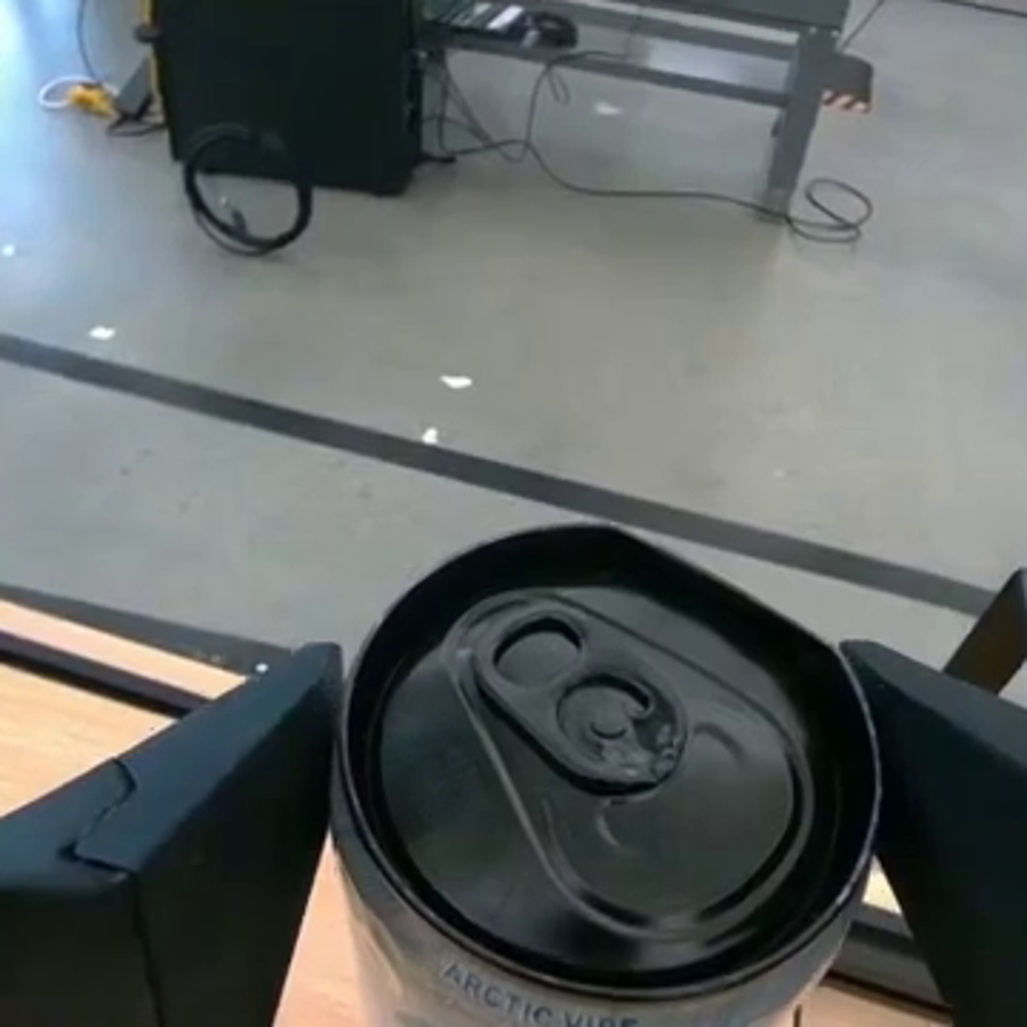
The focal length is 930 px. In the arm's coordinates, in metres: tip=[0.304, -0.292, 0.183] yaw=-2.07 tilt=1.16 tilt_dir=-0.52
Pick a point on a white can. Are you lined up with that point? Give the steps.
White can: at (603, 711)
Going straight down, the gripper lands at: (604, 674)
Offset right in the image ≈ -0.001 m
Offset up in the image ≈ -0.011 m
Image right, in the arm's axes = (cos(yaw), sin(yaw)) = (cos(-2.07), sin(-2.07)) = (-0.479, -0.878)
Image up, in the arm's axes = (-sin(yaw), cos(yaw)) = (0.878, -0.479)
Move = offset right × image right + offset up × image up = -0.001 × (-0.479, -0.878) + (-0.011) × (0.878, -0.479) = (-0.009, 0.006) m
Target = tip + move = (0.304, -0.292) + (-0.009, 0.006) = (0.295, -0.286) m
Length of the move = √((-0.009)² + 0.006²) = 0.011 m
Lined up (within 0.02 m)? 0.011 < 0.02, so yes
